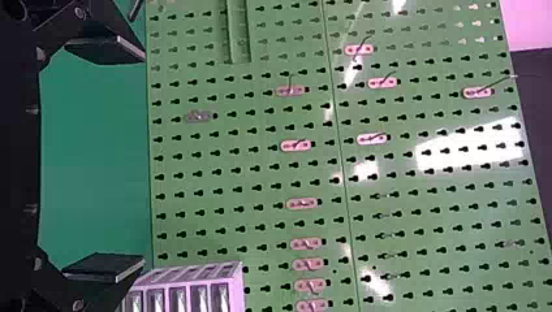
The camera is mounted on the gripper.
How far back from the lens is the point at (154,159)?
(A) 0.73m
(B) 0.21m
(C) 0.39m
(A)
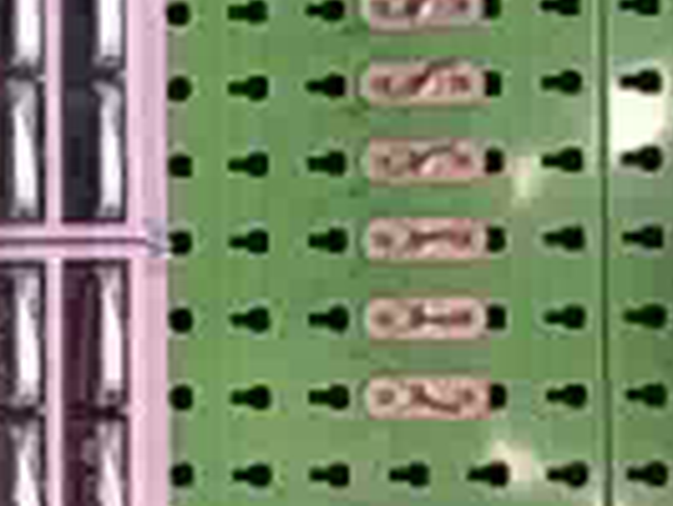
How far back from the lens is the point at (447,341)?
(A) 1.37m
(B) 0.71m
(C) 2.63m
(B)
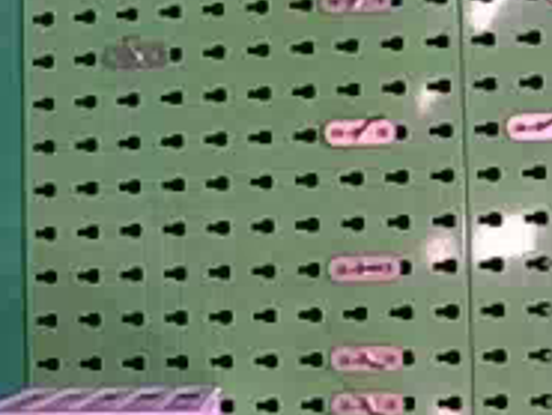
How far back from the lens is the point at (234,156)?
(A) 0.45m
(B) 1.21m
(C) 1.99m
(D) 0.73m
(D)
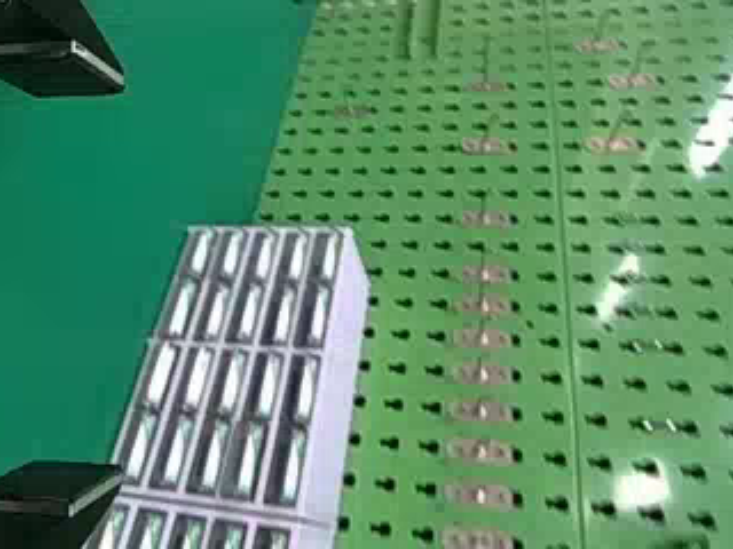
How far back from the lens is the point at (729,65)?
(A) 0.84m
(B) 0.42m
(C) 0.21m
(A)
